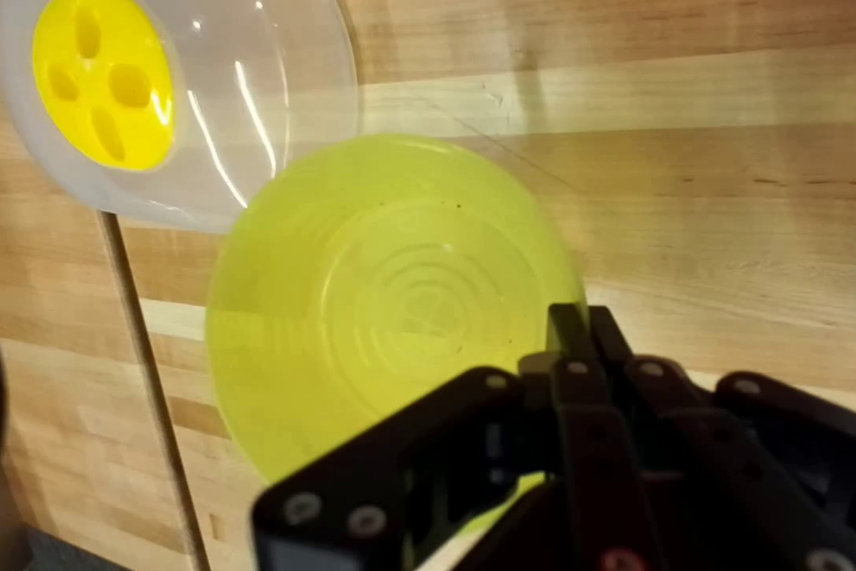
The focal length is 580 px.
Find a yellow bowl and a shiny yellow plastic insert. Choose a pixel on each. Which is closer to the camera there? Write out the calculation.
Yellow bowl: pixel (393, 268), depth ≈ 20.4 cm
Shiny yellow plastic insert: pixel (101, 68), depth ≈ 28.4 cm
Depths: 20.4 < 28.4
Closer: yellow bowl
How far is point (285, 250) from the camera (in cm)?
19.6
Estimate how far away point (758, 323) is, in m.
0.24
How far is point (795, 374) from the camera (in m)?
0.24
